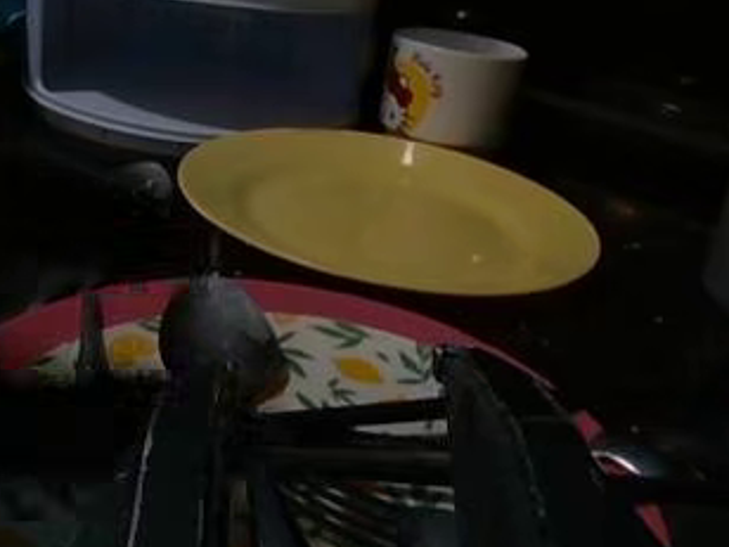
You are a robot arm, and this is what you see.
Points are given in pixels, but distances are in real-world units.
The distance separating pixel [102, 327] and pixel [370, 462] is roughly 0.10 metres.
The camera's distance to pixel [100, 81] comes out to 0.54 metres.
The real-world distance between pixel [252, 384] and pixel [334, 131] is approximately 0.27 metres.
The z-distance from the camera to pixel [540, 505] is 0.08 metres.
